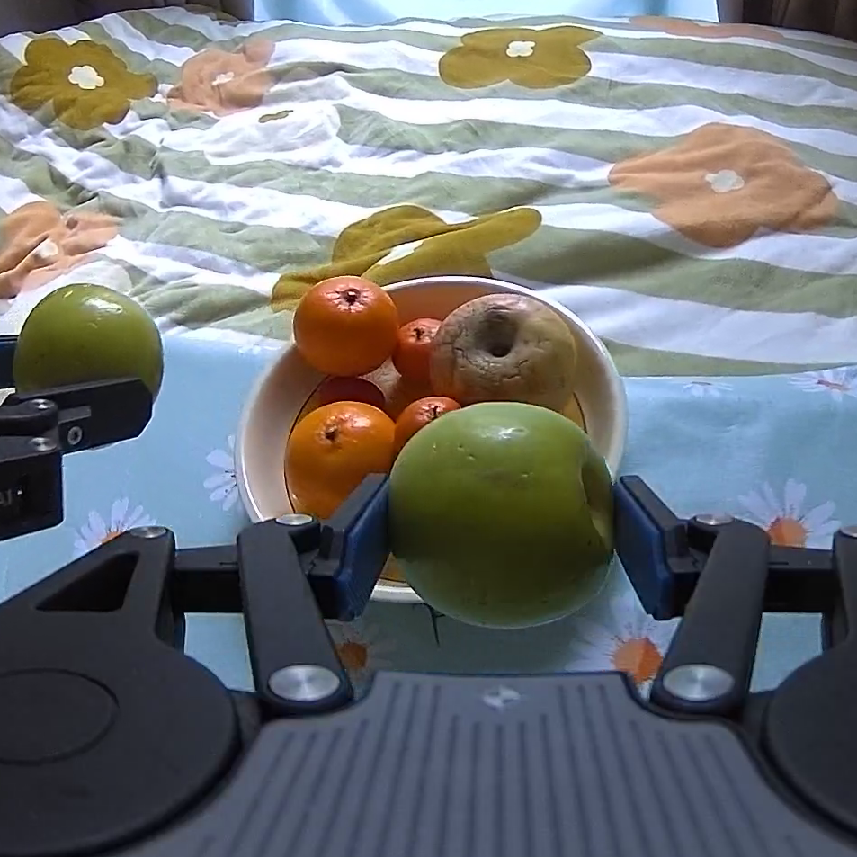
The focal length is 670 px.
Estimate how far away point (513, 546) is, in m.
0.116
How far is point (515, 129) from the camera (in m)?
0.920
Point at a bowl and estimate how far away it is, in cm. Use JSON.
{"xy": [288, 383], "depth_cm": 36.6}
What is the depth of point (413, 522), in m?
0.122
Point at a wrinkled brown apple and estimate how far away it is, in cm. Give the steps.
Position in the image: (502, 347)
Endpoints: (432, 346), (575, 354)
Span in pixels = sqrt((575 - 432)^2 + (354 - 346)^2) = 143 px
Real span ≈ 6.9 cm
Distance from the camera = focal length * real span / span in pixels = 670 * 6.9 / 143 = 32.3 cm
